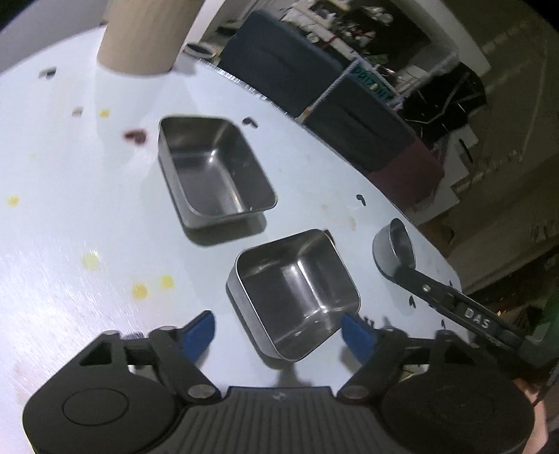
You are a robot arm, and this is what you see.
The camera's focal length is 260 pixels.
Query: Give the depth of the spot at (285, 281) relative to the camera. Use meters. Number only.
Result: 0.290
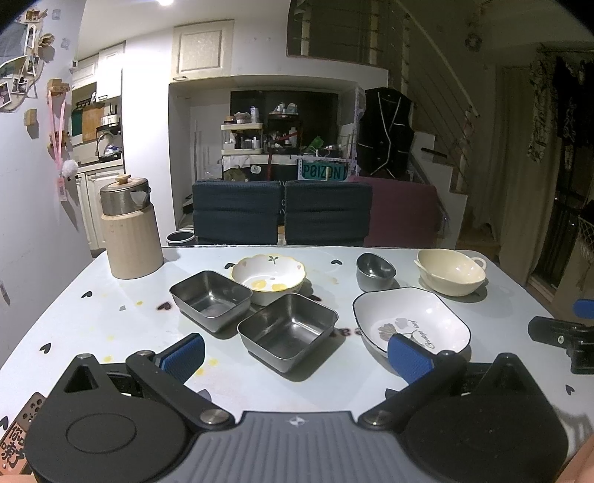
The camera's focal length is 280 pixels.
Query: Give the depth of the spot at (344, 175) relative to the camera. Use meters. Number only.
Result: 2.011
